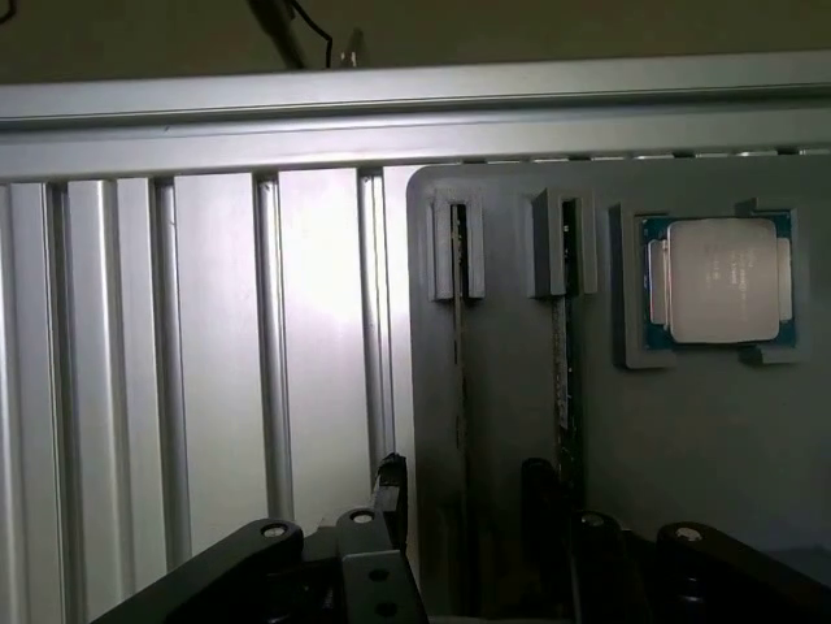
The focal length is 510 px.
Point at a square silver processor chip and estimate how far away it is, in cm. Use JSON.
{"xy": [722, 289], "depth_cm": 17.1}
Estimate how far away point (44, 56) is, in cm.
104.8
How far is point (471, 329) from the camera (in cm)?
18.3
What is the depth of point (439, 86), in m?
0.191
